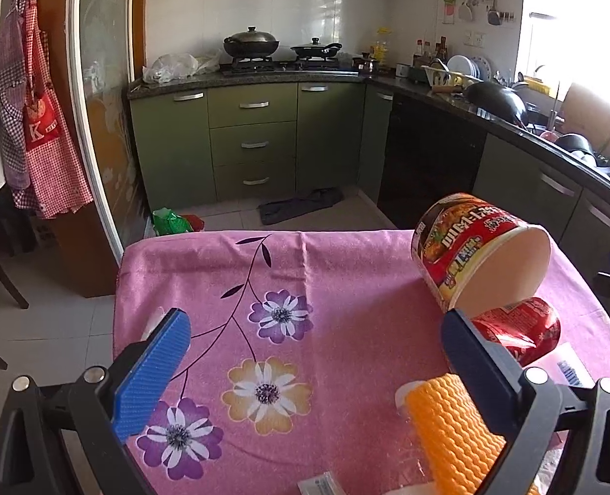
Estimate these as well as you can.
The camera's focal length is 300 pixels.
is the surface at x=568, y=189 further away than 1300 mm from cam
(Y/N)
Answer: N
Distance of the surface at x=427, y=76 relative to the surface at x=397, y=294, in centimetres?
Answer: 150.6 cm
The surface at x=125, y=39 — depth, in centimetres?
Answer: 102.8 cm
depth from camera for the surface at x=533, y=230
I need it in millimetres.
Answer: 203 mm
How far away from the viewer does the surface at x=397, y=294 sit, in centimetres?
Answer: 31.3 cm
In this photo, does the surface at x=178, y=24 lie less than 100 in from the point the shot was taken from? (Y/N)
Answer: Y
